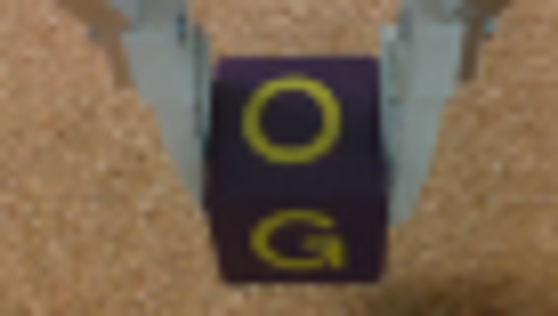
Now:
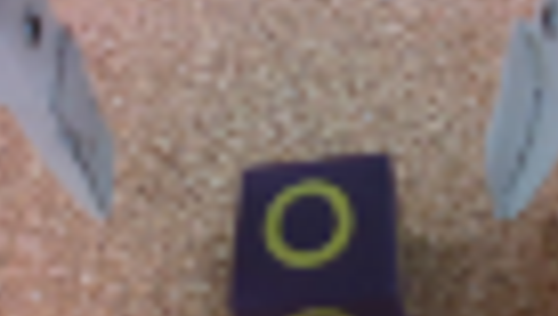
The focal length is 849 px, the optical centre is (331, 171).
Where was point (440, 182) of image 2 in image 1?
hidden
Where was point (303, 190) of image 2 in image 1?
moved
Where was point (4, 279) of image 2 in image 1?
out of view
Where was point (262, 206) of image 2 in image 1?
moved
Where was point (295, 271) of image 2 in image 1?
moved
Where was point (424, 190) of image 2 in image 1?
hidden
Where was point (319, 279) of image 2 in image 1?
moved
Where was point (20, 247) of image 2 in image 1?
out of view
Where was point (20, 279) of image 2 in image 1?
out of view
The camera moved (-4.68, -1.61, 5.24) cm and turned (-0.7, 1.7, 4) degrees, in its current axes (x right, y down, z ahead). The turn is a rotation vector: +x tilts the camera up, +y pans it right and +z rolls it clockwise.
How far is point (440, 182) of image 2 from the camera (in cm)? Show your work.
Match in image 1: hidden, so can't triangulate
Depth ≈ 22.2 cm
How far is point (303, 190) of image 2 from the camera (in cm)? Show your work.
Match in image 1: it moved, so can't triangulate
Depth ≈ 19.2 cm
